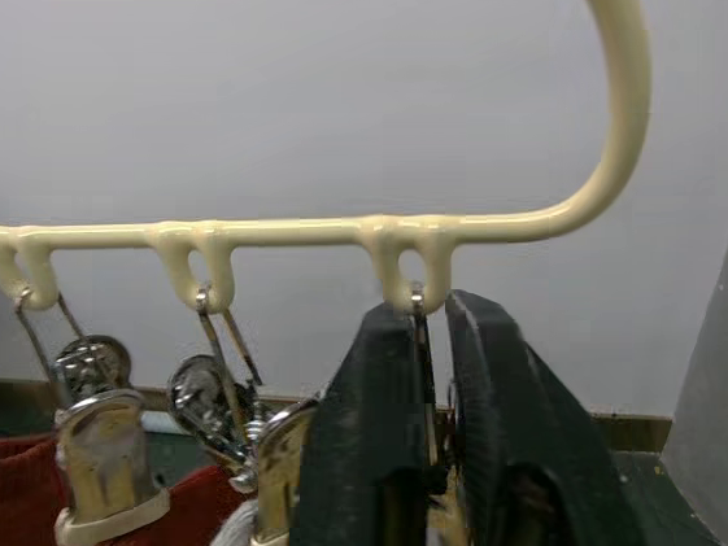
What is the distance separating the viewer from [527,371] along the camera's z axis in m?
0.07

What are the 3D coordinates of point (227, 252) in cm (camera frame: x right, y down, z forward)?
(-2.8, -0.4, 10.6)

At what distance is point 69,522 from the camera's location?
0.435ft

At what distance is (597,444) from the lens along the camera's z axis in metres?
0.07

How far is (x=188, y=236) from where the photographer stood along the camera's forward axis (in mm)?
105

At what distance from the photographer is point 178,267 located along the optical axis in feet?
0.36

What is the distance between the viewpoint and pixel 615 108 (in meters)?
0.07

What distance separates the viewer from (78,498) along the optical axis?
0.13m

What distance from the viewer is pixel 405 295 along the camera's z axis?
0.303ft

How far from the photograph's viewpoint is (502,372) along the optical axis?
0.231ft
